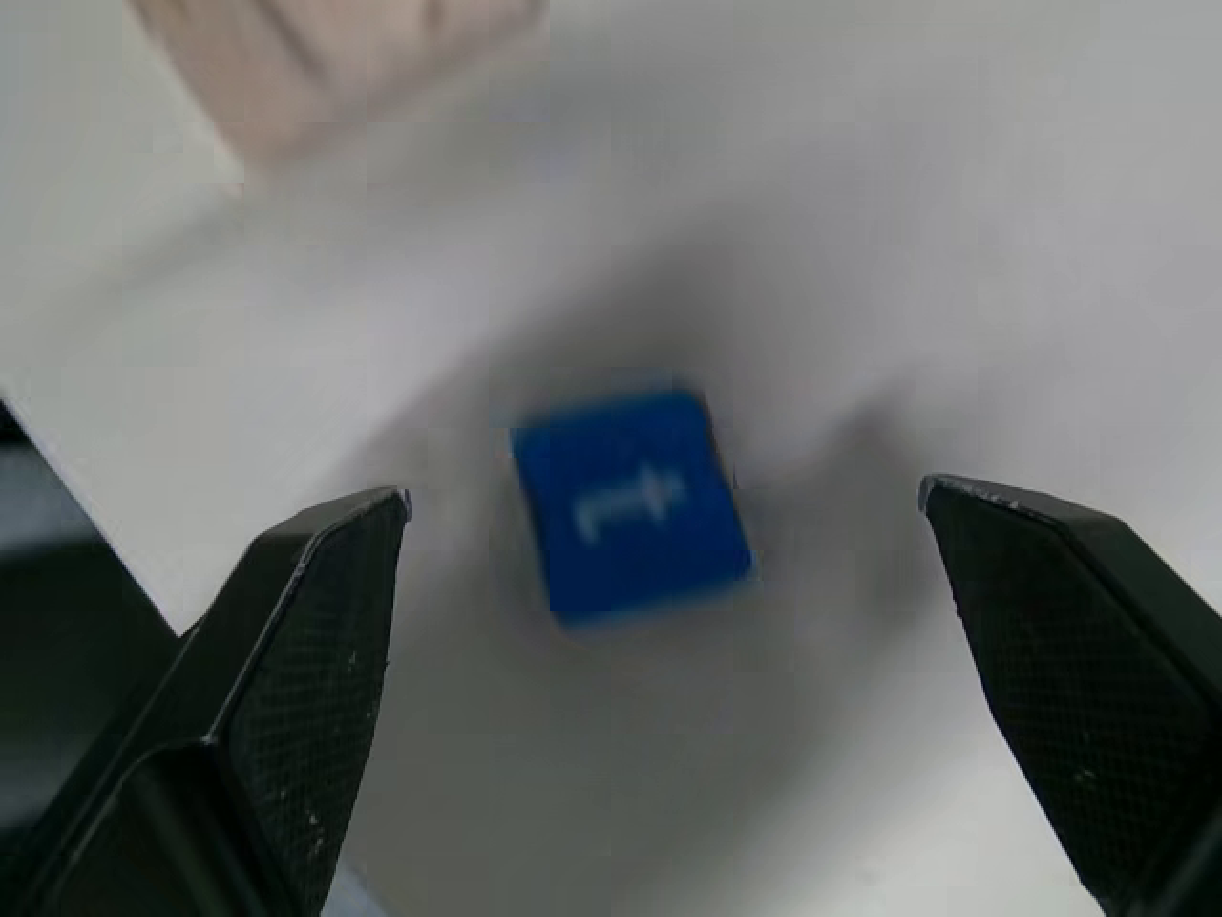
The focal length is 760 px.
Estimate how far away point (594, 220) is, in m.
0.145
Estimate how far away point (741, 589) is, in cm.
12.9
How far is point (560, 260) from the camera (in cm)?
14.3
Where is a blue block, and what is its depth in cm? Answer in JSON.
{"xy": [638, 526], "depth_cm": 12.0}
